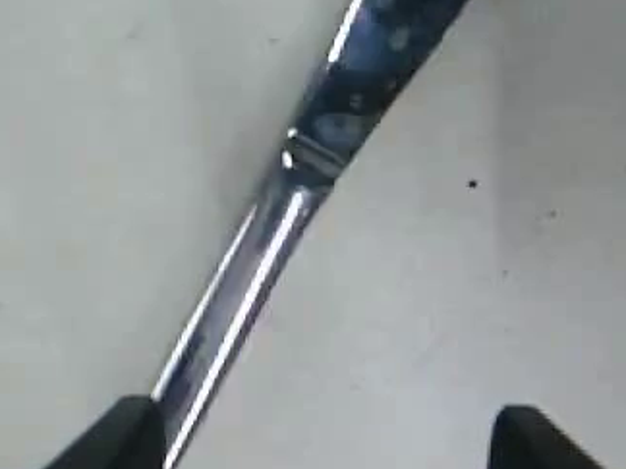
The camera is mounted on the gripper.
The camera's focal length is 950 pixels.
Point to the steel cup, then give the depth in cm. steel cup not visible
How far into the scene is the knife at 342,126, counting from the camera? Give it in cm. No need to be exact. 16 cm
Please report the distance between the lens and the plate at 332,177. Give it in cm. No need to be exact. not in this picture
